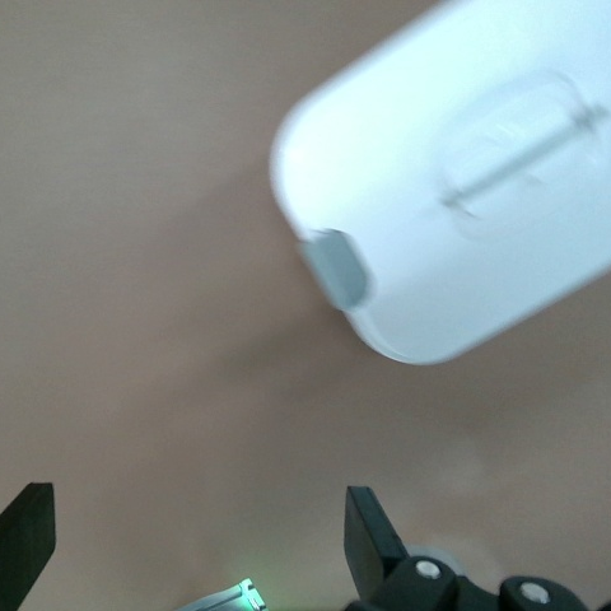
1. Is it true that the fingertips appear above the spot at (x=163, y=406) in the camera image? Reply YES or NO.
NO.
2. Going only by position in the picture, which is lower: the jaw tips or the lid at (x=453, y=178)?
In the picture, the jaw tips appear lower than the lid at (x=453, y=178).
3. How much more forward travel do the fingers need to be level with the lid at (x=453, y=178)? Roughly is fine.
In the gripper's forward direction, the gap from the tips to the lid at (x=453, y=178) measures 22 cm.
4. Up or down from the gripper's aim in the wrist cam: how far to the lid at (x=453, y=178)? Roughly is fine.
The vertical component of the lid at (x=453, y=178)'s offset from the gripper axis, in the wrist image, is 14 cm up.
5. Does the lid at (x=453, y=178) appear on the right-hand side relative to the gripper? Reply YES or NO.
YES
